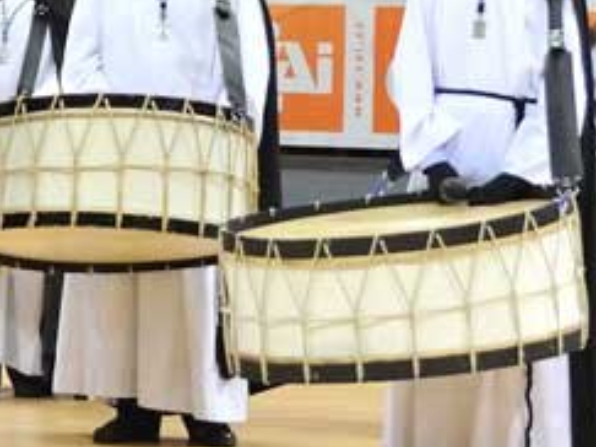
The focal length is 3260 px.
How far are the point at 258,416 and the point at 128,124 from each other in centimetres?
238

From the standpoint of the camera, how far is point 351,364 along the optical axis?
7243 millimetres

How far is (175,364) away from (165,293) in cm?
22

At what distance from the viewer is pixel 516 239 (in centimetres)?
728

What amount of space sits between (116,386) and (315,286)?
8.31 feet

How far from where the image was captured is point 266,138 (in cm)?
985

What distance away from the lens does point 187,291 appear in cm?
962

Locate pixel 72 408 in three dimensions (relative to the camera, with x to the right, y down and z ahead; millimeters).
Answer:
(-739, 606, 10656)

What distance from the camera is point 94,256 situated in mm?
8939

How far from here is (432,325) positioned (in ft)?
23.8

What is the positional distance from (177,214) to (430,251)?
4.41 feet

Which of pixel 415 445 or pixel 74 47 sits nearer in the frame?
pixel 415 445

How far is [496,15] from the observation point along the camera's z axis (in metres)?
8.10

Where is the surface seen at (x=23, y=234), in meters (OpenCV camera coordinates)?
(-0.72, 0.03, 8.57)

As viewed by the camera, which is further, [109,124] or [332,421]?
[332,421]

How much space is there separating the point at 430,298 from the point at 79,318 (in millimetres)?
2834

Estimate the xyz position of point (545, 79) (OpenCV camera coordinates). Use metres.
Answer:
(0.61, -0.35, 8.03)

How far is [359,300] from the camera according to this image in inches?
285

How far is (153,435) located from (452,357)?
101 inches

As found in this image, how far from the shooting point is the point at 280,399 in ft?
36.7

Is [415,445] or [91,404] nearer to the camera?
[415,445]
